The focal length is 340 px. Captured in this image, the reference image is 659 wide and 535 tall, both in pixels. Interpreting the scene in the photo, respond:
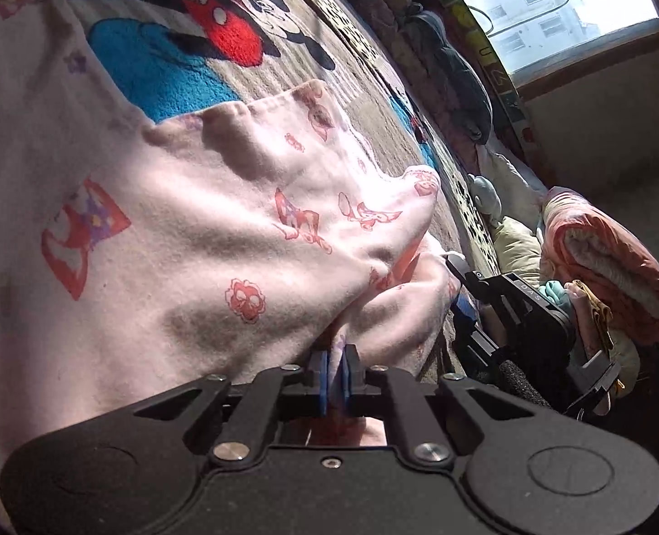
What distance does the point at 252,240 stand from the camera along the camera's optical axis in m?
0.137

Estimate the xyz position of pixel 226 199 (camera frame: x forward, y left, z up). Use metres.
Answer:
(0.139, 0.044, 0.029)

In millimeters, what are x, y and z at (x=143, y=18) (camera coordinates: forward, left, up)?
(128, 104, 139)

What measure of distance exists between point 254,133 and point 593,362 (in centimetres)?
29.6

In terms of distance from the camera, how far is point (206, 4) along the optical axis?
0.184m

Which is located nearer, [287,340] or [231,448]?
[231,448]

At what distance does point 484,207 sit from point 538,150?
884 millimetres

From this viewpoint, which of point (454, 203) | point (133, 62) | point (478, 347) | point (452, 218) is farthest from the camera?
point (454, 203)

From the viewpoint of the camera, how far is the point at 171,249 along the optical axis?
11.0 centimetres

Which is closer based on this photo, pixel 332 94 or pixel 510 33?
pixel 332 94

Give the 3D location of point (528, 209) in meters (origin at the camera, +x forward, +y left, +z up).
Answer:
(1.109, -0.753, 0.222)

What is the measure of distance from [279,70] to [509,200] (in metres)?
1.164

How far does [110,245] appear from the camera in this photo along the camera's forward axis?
9.2 cm

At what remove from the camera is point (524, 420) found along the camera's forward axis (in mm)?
63

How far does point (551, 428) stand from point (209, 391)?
8.7cm

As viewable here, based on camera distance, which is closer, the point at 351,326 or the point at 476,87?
the point at 351,326

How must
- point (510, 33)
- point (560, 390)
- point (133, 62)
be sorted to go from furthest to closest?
point (510, 33) > point (560, 390) > point (133, 62)

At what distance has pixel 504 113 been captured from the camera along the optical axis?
1.388 meters

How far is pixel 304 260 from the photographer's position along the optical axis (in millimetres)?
154

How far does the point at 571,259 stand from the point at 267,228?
0.971m

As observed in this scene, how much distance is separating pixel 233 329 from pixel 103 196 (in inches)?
2.61

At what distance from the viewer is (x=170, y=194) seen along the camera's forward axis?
4.57 inches

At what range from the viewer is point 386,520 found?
0.042 m
